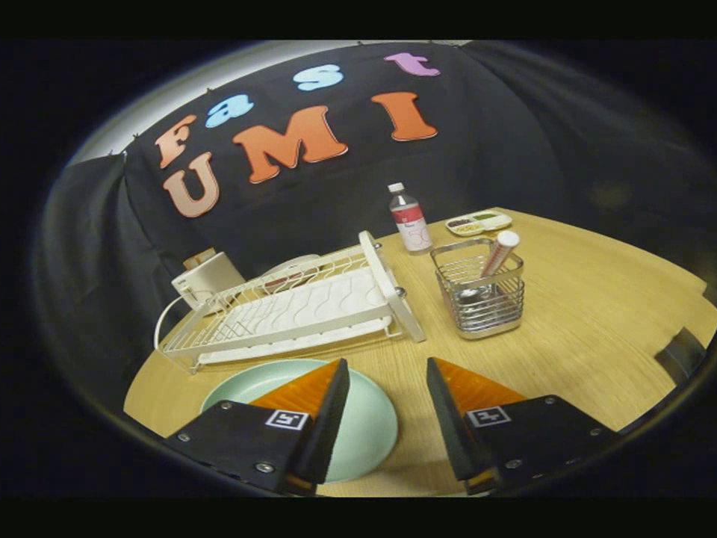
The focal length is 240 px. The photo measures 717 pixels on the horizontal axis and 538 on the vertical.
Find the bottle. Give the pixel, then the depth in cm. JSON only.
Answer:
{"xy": [409, 219], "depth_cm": 47.4}

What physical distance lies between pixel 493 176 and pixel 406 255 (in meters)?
0.495

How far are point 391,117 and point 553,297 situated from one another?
718mm

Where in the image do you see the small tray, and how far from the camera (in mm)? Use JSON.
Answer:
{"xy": [478, 223], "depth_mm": 544}

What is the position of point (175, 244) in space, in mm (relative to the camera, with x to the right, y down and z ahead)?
(-781, -127, 819)

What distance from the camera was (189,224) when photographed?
2.583 feet

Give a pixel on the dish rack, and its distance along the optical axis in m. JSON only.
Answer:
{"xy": [297, 306], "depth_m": 0.446}

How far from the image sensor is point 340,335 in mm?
309

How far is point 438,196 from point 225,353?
749mm

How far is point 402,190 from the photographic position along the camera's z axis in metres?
0.457

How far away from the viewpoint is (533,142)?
57.1cm

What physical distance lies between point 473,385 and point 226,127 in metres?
1.002

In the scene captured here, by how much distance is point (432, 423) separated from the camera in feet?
0.498

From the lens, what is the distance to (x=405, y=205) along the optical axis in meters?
0.464

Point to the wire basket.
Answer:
(481, 299)

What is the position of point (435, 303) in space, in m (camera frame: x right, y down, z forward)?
(0.104, 0.054, 0.320)

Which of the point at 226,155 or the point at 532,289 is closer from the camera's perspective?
the point at 532,289

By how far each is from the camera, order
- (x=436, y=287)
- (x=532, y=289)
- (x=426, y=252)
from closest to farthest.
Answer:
(x=532, y=289) → (x=436, y=287) → (x=426, y=252)

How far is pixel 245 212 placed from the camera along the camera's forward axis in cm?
76.8

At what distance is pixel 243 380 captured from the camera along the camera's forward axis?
9.99 inches

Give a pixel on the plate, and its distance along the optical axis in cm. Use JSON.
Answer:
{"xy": [372, 426], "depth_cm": 16.6}

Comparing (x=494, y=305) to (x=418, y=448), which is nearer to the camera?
(x=418, y=448)
